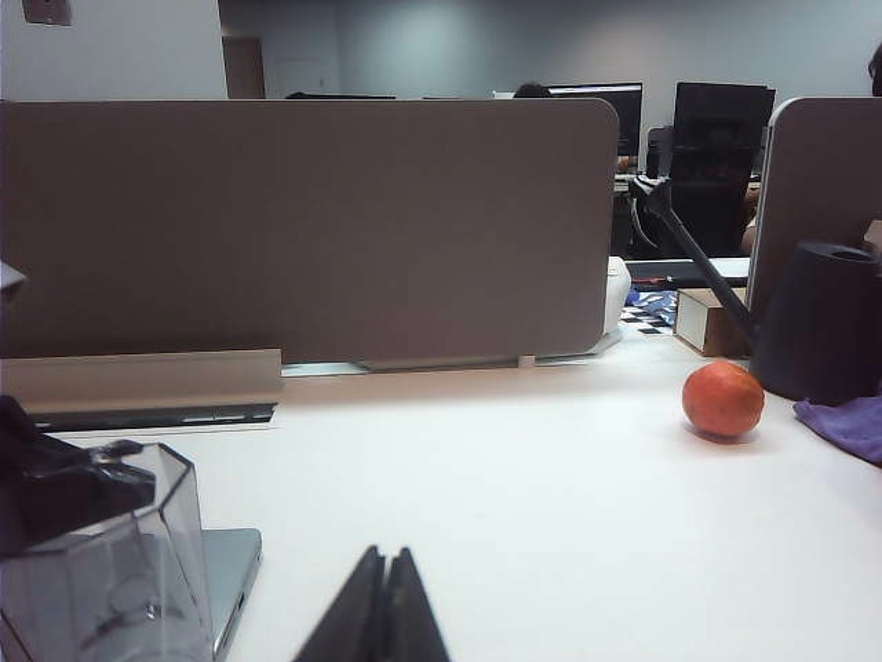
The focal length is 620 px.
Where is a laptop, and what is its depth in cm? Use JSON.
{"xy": [232, 560], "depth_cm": 43.2}
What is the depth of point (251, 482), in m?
0.57
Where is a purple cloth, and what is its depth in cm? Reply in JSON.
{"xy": [846, 421], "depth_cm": 65.7}
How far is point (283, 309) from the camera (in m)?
0.78
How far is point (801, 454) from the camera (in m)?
0.61
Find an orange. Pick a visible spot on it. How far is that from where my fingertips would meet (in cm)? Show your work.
Where the fingertips would meet: at (390, 573), depth ≈ 9.6 cm
Orange: at (721, 399), depth ≈ 62.3 cm
Ahead = object depth − fingertip depth = 62.3 − 9.6 = 52.7 cm
Right of the fingertips ≈ 27.9 cm
Down from the fingertips ≈ 3.3 cm
Straight-line distance = √(ahead² + right² + down²) = √(52.7² + 27.9² + 3.3²) = 59.7 cm
